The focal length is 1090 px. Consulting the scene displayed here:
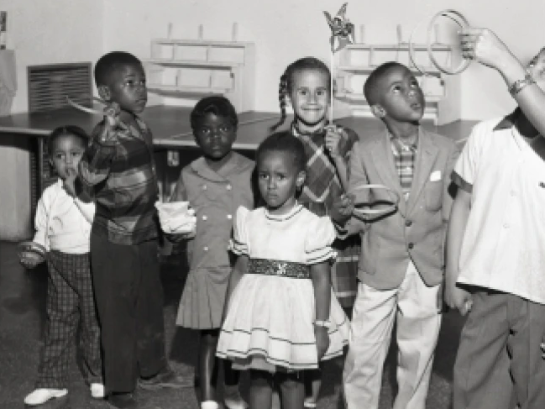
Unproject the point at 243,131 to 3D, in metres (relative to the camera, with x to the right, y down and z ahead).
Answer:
(-0.15, -0.38, 5.63)

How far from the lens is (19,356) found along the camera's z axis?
4.58 metres

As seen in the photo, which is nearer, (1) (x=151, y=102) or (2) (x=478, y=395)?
(2) (x=478, y=395)

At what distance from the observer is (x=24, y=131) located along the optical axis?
18.7 ft

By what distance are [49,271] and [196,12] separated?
3001 mm

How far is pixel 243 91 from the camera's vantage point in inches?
254

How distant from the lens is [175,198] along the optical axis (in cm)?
371

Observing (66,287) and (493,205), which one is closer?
(493,205)

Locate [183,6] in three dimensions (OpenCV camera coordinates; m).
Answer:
(-0.55, -1.22, 6.68)

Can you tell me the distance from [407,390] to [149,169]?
1.19 meters

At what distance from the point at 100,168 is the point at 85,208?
309 mm

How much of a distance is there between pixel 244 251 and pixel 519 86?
3.50ft

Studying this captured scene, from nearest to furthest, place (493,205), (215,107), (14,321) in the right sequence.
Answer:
(493,205) → (215,107) → (14,321)

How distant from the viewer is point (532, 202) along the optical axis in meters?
3.00

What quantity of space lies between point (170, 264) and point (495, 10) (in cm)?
228

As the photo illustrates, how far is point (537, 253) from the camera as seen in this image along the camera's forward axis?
3.02 m

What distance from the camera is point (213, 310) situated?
145 inches

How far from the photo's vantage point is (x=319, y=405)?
407 centimetres

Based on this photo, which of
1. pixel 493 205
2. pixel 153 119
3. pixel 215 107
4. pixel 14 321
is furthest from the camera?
pixel 153 119

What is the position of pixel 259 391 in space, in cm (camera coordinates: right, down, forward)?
(-4, 57, 338)

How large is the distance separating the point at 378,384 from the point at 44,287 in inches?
105

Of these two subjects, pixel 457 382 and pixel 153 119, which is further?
pixel 153 119

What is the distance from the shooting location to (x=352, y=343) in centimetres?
339
